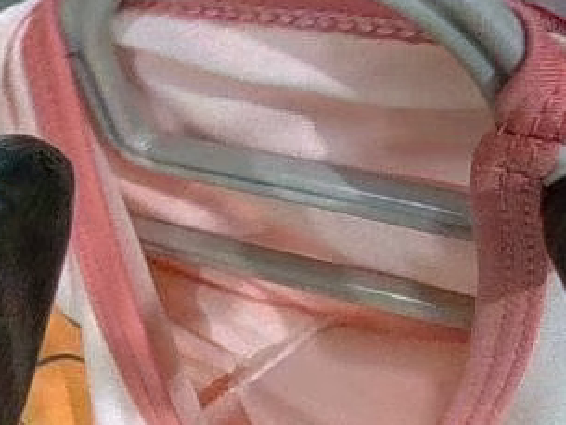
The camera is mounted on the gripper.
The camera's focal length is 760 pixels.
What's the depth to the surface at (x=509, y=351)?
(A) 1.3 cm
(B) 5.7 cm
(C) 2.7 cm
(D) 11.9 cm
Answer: (D)
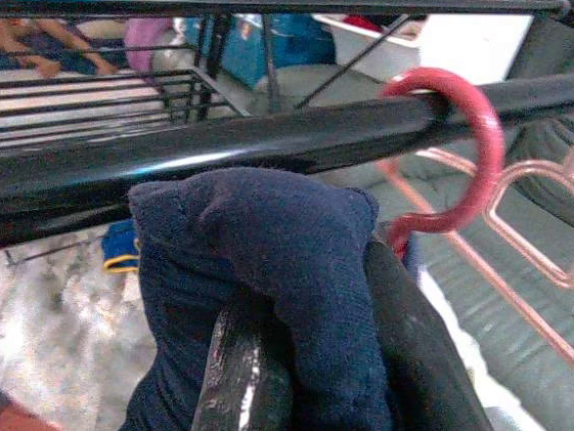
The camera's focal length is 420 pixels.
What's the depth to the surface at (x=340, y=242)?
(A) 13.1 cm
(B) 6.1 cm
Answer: (B)
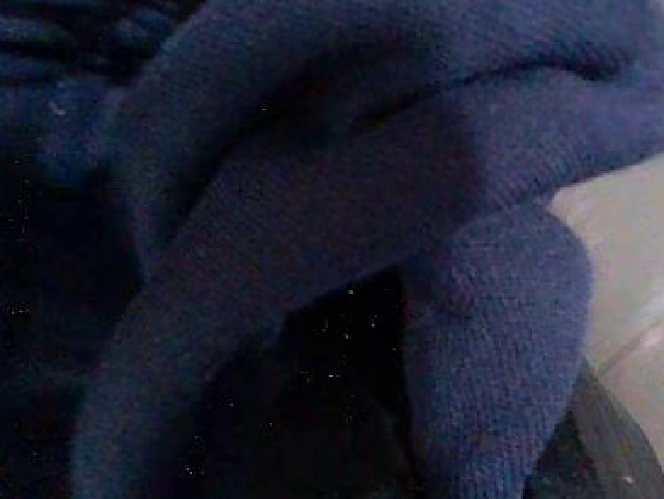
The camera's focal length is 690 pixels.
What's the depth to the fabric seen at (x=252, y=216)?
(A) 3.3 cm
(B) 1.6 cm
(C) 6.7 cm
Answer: (C)
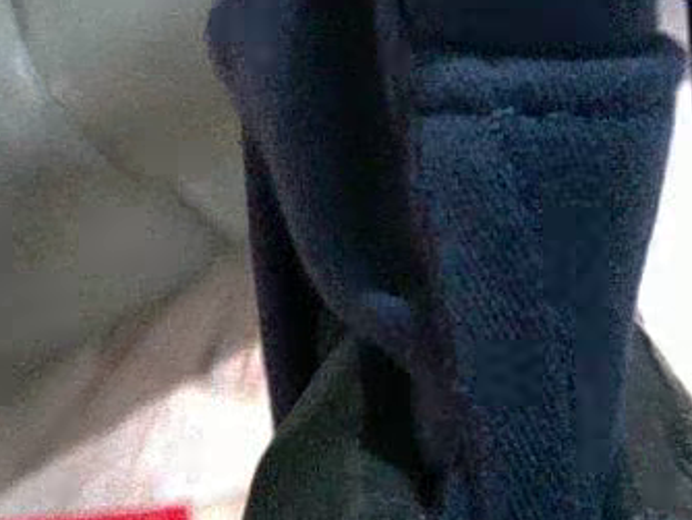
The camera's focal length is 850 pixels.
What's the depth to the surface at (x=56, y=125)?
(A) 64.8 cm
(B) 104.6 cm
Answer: (A)
